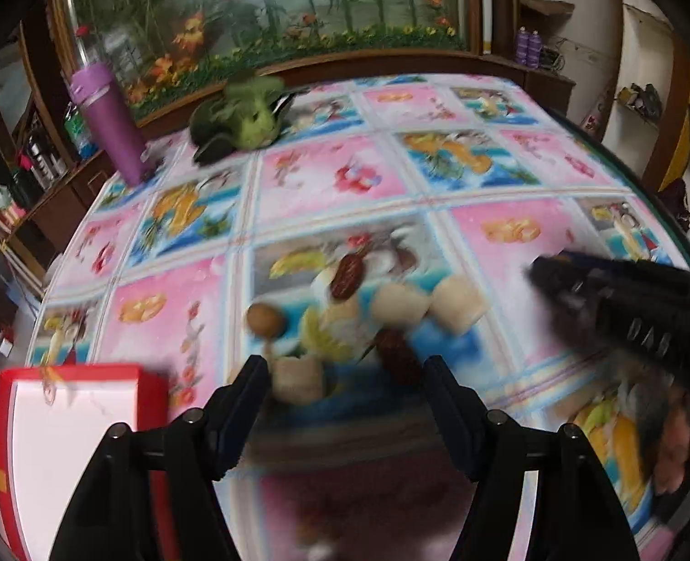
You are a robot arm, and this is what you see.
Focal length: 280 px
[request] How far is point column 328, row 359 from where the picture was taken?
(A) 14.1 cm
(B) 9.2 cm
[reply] (A)
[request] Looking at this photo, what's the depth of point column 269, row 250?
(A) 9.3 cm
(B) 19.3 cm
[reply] (B)
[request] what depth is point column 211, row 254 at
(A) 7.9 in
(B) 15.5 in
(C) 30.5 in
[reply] (A)
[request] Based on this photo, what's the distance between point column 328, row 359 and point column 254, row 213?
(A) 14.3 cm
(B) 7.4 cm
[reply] (A)
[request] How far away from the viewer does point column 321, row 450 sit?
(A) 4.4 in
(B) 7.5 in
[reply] (A)
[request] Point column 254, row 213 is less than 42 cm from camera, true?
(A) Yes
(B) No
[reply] (A)
